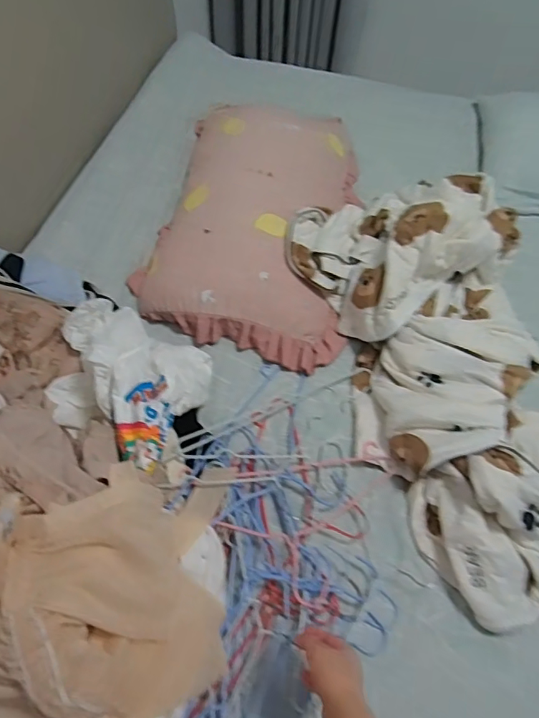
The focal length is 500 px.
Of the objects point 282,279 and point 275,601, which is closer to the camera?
point 275,601

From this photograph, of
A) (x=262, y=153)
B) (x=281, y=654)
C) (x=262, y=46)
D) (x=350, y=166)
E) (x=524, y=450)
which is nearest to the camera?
(x=281, y=654)

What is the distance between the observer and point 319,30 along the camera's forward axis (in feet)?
6.571

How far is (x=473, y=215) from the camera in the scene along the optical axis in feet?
3.049

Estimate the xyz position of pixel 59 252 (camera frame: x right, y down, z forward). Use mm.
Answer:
(-471, -237, 1083)

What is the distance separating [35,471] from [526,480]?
27.69 inches

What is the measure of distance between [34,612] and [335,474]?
1.625ft

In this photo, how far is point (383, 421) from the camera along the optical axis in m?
0.873

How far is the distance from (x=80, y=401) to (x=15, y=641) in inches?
14.61

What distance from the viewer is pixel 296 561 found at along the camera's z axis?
0.773m

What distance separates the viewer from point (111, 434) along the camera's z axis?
75.2 cm

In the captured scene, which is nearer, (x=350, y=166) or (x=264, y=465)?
(x=264, y=465)

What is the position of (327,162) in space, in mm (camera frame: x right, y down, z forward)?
(136, -467, 1179)

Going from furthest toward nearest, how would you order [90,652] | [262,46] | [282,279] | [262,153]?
[262,46], [262,153], [282,279], [90,652]

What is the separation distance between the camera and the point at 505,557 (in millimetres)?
734

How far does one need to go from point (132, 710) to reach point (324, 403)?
1.812 feet

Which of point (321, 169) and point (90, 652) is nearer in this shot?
point (90, 652)

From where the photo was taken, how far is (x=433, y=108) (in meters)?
1.474

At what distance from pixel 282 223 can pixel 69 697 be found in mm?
835

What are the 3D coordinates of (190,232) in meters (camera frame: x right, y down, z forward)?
(-0.164, -0.259, 1.007)

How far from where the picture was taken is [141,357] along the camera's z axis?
0.807 metres

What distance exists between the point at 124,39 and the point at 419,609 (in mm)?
1667

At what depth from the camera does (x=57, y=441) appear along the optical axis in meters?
0.731
